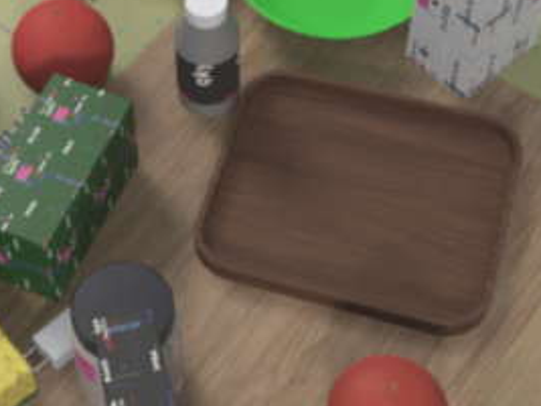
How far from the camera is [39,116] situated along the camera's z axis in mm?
940

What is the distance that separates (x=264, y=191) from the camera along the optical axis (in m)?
0.999

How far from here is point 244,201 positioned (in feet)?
3.262

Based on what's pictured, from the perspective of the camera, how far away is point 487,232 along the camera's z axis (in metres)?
0.985

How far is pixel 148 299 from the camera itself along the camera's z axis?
83.9cm

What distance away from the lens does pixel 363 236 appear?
981mm

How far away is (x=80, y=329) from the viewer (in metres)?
0.826

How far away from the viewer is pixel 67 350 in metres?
0.913
